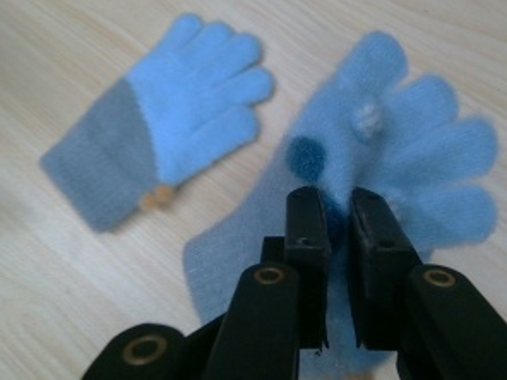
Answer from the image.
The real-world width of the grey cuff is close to 56 millimeters.
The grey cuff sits 196 millimeters from the camera.
